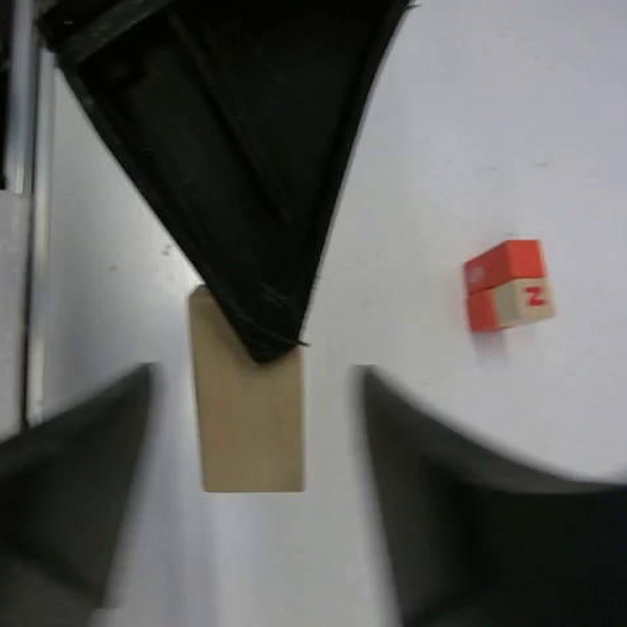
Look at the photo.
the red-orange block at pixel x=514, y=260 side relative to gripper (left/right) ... right
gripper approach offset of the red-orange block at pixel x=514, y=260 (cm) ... 19.0
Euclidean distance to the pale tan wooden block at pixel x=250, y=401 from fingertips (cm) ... 1.4
